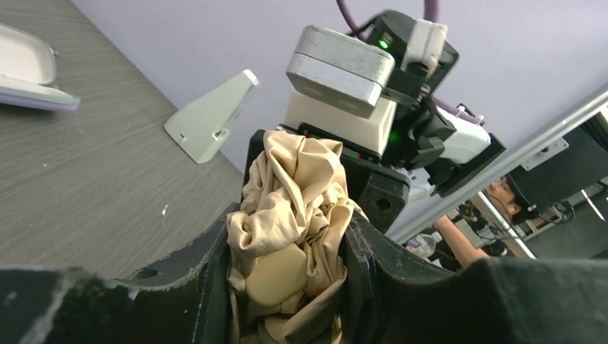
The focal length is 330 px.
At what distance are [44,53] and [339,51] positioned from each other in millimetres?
552

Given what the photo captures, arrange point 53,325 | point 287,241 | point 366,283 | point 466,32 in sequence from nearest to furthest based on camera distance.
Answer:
point 53,325
point 366,283
point 287,241
point 466,32

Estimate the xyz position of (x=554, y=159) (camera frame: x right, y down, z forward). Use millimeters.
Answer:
(648, -31, 839)

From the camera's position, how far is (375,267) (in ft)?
0.26

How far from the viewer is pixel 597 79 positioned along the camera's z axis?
2.215ft

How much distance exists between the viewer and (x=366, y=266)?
0.283 feet

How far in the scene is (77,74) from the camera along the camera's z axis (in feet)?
1.81

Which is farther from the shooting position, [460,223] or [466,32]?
[460,223]

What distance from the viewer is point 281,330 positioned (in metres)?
0.10

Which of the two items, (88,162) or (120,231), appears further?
(88,162)

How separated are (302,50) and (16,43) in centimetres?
53.8

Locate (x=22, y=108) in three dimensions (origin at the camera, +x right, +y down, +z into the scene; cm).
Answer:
(-37.4, -8.5, 42.3)

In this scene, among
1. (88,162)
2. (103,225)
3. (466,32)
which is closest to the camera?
(103,225)

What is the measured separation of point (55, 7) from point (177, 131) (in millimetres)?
339

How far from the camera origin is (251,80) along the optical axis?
0.62 meters

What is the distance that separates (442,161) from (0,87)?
568 mm

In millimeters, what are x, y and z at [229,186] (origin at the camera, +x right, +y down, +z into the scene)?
(-160, 31, 701)

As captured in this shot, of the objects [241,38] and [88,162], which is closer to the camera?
[88,162]

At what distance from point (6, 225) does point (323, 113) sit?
0.35 metres

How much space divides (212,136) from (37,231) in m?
0.35

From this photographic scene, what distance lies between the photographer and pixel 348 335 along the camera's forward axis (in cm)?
10.2

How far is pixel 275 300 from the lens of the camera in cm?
10.4

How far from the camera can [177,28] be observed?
72.6cm
